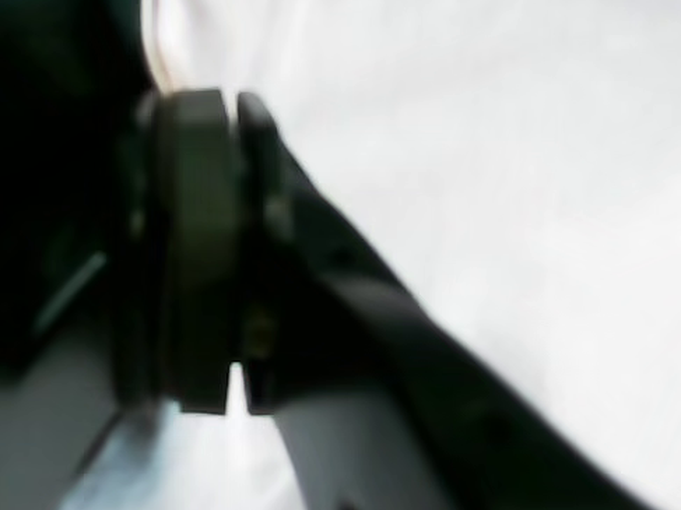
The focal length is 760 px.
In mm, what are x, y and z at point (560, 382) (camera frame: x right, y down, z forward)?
(39, 23, 154)

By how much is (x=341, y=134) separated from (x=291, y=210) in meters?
0.043

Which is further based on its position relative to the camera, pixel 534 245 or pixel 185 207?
pixel 534 245

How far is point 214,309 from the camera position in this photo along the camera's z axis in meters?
0.095

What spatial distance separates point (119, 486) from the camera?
12.7 centimetres

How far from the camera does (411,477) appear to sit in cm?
6.8

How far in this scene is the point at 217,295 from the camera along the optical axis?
3.71 inches

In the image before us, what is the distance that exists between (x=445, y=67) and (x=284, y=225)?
6.1 cm

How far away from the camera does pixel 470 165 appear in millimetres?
138

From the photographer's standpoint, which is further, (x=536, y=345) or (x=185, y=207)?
(x=536, y=345)

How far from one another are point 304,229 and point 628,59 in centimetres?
8.6

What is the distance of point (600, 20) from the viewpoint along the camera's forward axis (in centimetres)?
14.5

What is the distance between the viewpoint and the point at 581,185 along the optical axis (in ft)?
0.479

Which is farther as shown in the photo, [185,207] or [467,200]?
[467,200]

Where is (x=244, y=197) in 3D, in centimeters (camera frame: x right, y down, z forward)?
(-1.2, -0.7, 9.6)

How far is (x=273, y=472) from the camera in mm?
135

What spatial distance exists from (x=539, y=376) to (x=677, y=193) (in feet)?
0.137

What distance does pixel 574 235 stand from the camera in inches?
5.81

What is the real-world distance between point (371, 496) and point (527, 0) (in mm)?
97

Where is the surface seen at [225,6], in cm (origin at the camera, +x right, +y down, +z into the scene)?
(-1.9, -4.2, 12.3)

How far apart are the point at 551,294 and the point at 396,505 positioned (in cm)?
8.5
